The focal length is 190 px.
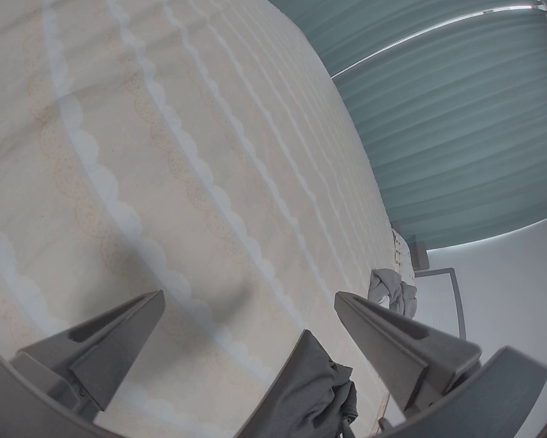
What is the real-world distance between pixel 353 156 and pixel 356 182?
144 millimetres

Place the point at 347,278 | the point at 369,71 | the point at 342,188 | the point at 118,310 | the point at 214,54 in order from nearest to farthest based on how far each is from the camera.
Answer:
the point at 118,310, the point at 214,54, the point at 347,278, the point at 342,188, the point at 369,71

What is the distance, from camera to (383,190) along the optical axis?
1.475m

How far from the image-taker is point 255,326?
16.5cm

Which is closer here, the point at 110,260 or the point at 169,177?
the point at 110,260

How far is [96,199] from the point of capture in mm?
83

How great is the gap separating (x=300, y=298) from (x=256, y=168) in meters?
0.169

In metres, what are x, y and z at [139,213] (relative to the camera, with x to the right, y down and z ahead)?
(-0.089, -0.003, 0.105)

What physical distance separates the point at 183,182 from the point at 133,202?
0.142 feet

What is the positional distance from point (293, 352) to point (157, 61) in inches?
13.84

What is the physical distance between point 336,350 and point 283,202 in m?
0.284

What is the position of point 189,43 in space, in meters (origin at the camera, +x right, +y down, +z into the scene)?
(-0.095, -0.212, 0.152)

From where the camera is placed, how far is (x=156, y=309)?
0.257ft

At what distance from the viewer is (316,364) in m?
0.205

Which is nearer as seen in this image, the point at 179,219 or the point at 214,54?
the point at 179,219

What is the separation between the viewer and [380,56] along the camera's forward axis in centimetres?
93.9

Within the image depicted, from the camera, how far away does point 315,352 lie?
0.697 feet

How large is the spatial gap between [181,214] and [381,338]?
139mm

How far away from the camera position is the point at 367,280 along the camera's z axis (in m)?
0.503

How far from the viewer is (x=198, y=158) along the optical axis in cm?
14.9

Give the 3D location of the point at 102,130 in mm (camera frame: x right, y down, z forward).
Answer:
(-116, -60, 86)

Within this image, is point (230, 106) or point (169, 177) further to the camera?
point (230, 106)

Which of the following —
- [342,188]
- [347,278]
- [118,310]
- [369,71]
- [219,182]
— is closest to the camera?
[118,310]
